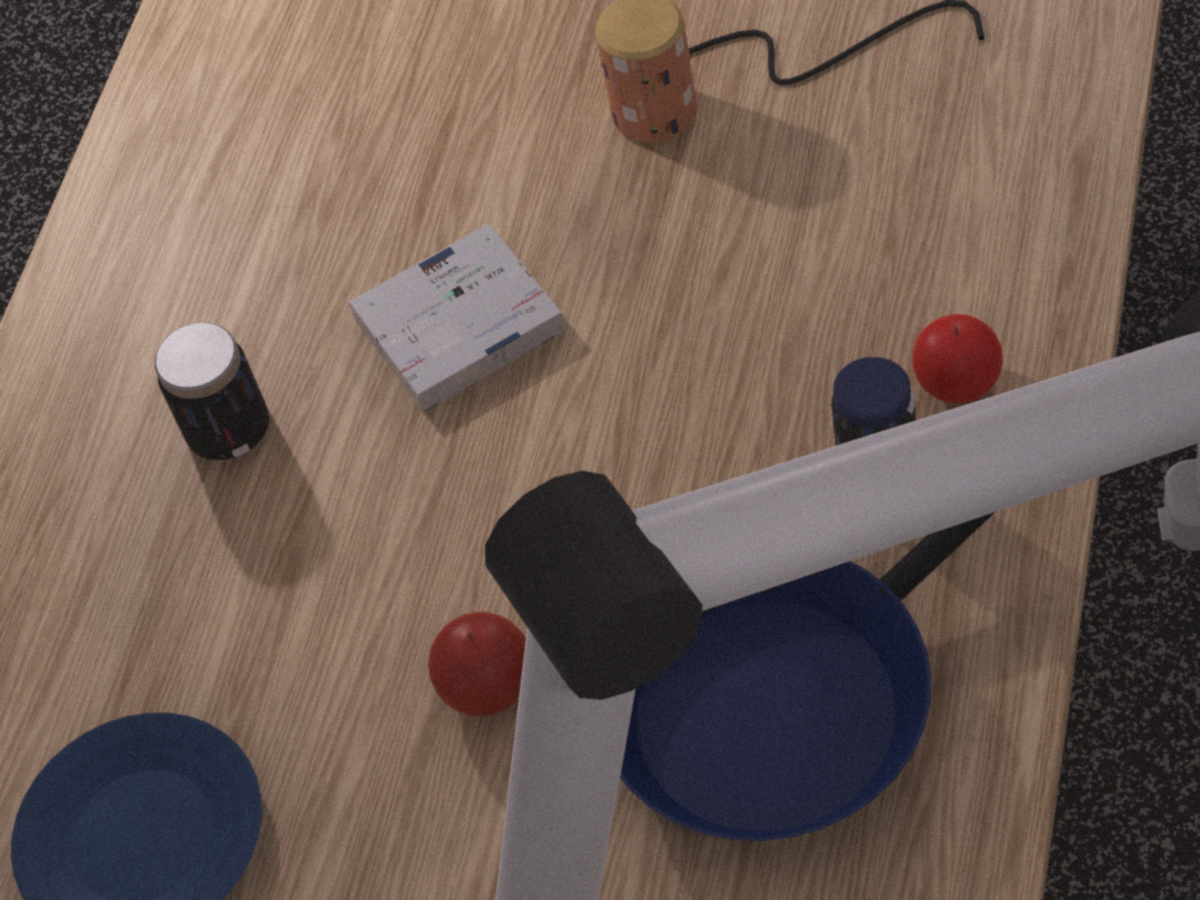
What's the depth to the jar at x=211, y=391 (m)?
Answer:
Roughly 1.89 m from the viewpoint.
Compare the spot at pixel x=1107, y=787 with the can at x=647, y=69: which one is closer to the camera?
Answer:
Going with the can at x=647, y=69.
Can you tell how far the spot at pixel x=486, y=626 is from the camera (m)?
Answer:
It's roughly 1.76 m from the lens.
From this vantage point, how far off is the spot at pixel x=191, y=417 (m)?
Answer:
Roughly 1.91 m.
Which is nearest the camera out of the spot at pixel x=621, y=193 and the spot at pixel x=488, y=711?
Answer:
Closer: the spot at pixel x=488, y=711
